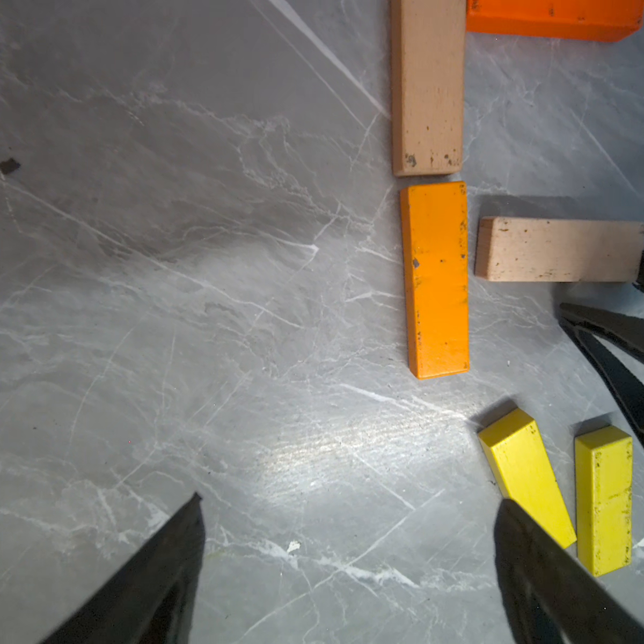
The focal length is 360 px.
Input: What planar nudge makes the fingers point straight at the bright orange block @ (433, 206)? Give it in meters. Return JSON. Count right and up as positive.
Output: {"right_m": 0.037, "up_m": 0.056}
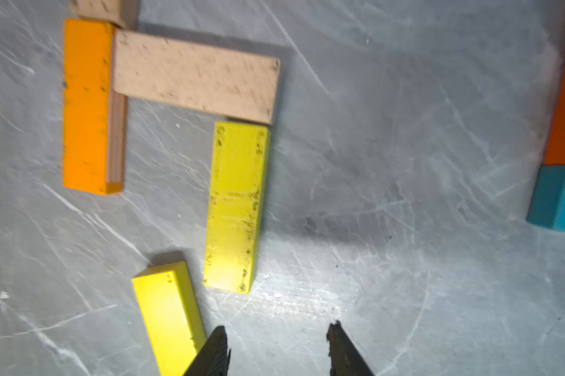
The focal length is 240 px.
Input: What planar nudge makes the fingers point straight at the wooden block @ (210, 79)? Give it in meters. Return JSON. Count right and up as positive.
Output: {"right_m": -0.037, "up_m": 0.088}
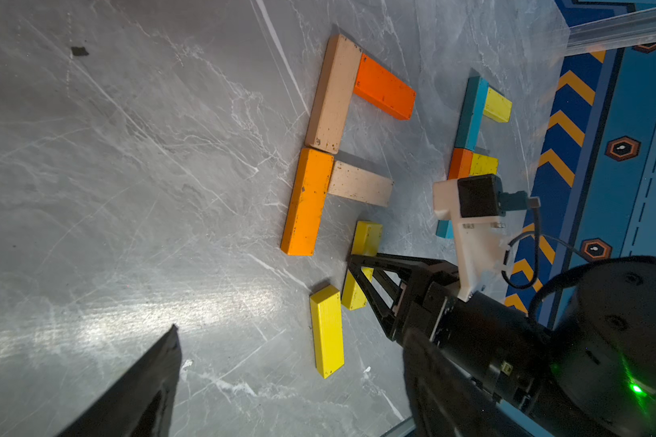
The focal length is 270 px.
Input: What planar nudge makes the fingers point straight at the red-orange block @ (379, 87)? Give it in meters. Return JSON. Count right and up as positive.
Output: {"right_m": 0.081, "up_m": 0.056}
